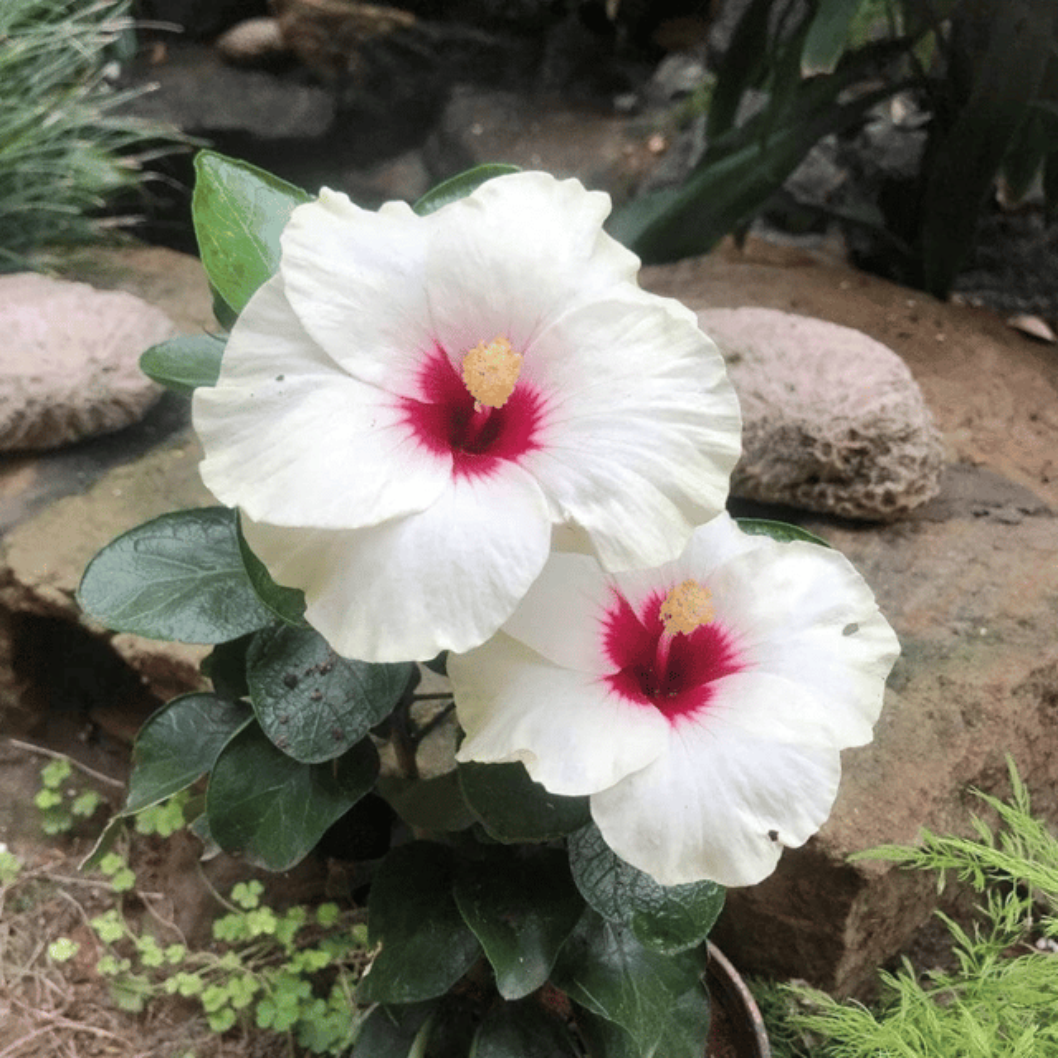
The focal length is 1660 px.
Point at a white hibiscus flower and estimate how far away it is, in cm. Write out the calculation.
Pixel: (462, 410)
Edges: (204, 475), (714, 351)
Size in pixels = √((714 − 204)² + (475 − 351)²) = 525 px
True size ≈ 13.4 cm
Distance = focal length × true size ÷ size in pixels = 1660 × 13.4 ÷ 525 = 42.4 cm
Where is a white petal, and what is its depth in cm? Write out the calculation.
Pixel: (417, 571)
Edges: (278, 581), (549, 538)
Size in pixels = √((549 − 278)² + (581 − 538)²) = 274 px
True size ≈ 6.7 cm
Distance = focal length × true size ÷ size in pixels = 1660 × 6.7 ÷ 274 = 40.6 cm
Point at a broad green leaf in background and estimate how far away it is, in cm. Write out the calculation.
Pixel: (176, 581)
Edges: (81, 579), (248, 581)
Size in pixels = √((248 − 81)² + (581 − 579)²) = 167 px
True size ≈ 5.1 cm
Distance = focal length × true size ÷ size in pixels = 1660 × 5.1 ÷ 167 = 50.7 cm
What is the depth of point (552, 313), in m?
0.437
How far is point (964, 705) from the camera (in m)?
0.654
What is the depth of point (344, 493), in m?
0.405
